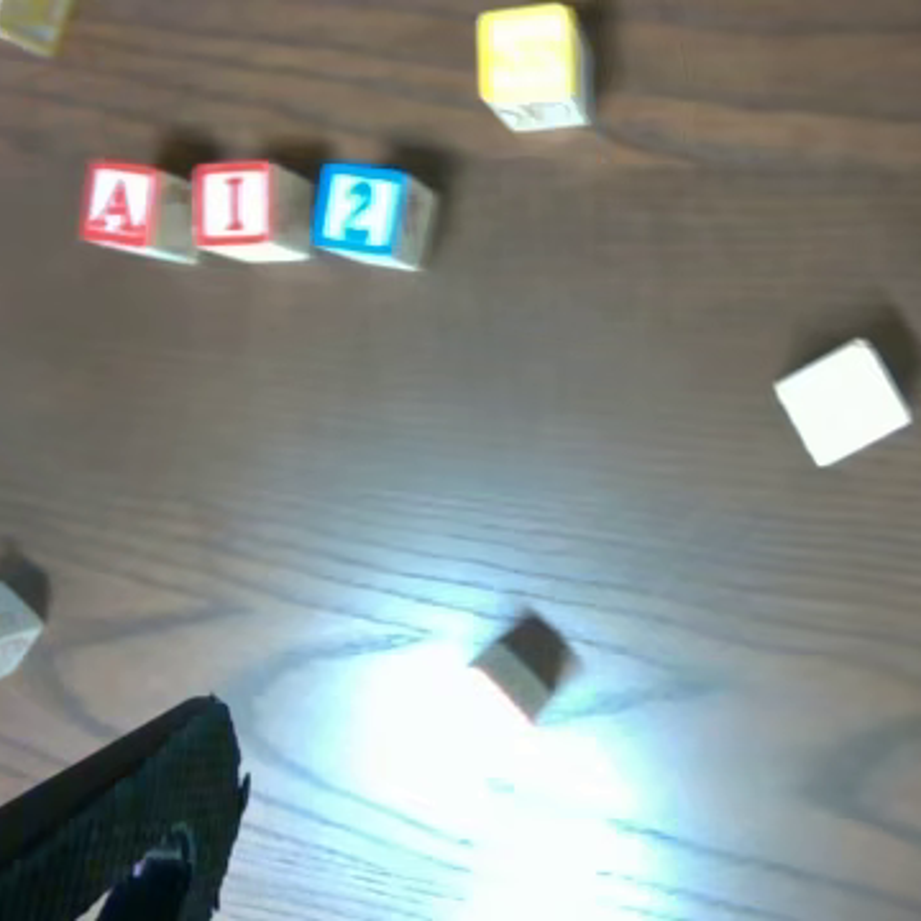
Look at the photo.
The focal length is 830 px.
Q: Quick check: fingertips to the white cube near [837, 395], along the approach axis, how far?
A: 17.1 cm
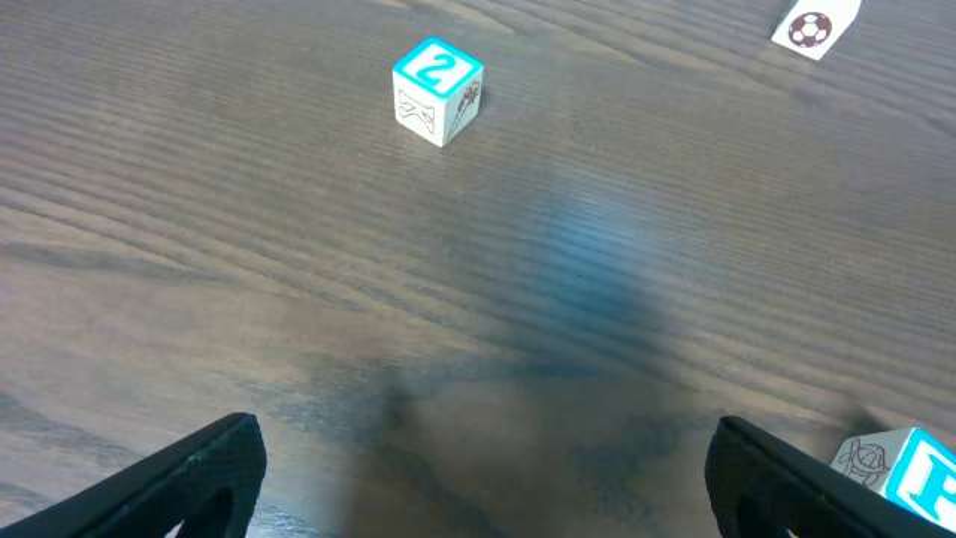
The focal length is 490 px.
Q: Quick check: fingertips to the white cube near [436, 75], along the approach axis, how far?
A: 15.1 cm
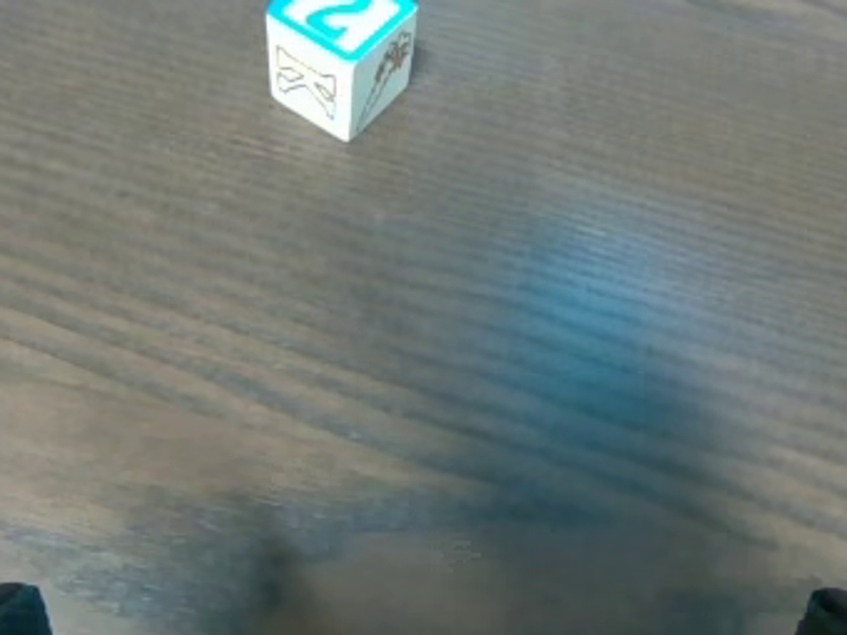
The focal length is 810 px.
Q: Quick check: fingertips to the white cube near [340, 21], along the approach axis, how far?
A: 15.1 cm
